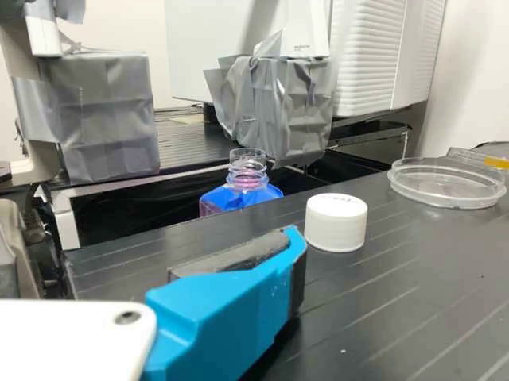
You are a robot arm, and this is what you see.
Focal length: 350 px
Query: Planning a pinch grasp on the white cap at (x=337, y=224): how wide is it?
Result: approximately 3.8 centimetres
